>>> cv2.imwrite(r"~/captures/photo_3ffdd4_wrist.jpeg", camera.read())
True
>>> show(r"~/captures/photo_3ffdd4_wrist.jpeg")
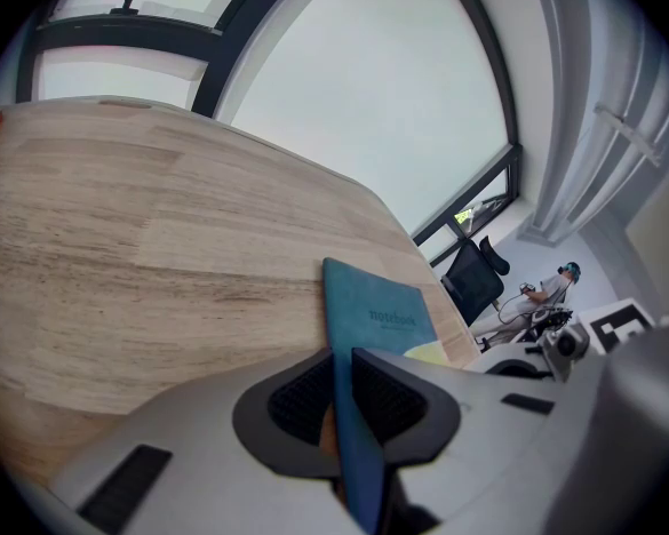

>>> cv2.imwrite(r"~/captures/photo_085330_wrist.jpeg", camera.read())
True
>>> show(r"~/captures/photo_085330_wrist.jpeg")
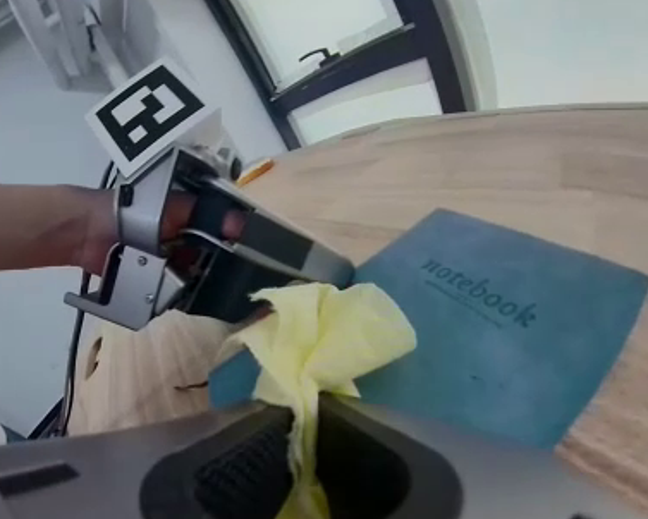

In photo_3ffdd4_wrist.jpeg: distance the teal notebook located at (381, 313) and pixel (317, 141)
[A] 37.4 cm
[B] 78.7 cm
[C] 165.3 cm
[B] 78.7 cm
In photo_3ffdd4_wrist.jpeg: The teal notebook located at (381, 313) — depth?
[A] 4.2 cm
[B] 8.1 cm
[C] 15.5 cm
[C] 15.5 cm
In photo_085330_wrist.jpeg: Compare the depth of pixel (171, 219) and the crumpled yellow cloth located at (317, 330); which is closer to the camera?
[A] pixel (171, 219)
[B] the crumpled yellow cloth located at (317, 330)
[B] the crumpled yellow cloth located at (317, 330)
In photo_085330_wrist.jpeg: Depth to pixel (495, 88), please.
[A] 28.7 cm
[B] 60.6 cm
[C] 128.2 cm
[B] 60.6 cm
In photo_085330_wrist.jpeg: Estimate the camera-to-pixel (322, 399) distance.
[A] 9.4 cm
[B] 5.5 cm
[A] 9.4 cm
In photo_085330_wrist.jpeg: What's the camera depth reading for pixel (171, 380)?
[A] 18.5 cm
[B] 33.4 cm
[A] 18.5 cm
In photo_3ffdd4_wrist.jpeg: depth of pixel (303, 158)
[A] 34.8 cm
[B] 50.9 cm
[A] 34.8 cm
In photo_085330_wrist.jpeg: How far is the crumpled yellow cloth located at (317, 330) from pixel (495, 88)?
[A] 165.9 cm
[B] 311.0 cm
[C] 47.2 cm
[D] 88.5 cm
[D] 88.5 cm
